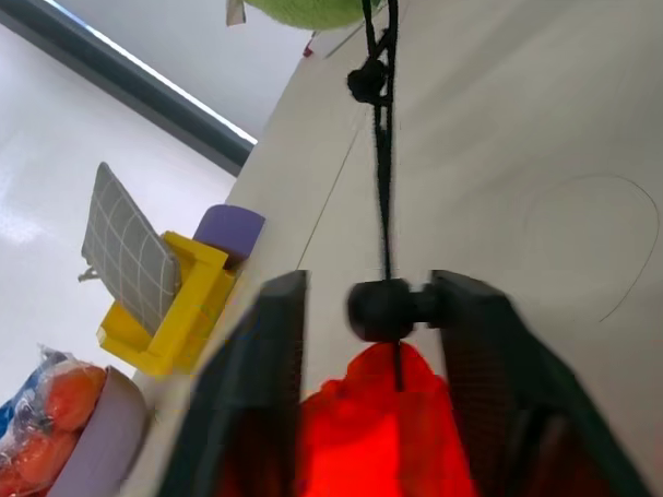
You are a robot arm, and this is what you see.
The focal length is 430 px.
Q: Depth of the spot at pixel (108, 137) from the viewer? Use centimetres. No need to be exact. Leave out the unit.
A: 98
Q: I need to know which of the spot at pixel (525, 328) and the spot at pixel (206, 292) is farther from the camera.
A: spot at pixel (206, 292)
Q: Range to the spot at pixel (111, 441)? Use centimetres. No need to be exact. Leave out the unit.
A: 38
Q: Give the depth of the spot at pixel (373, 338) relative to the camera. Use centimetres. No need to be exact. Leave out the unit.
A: 10
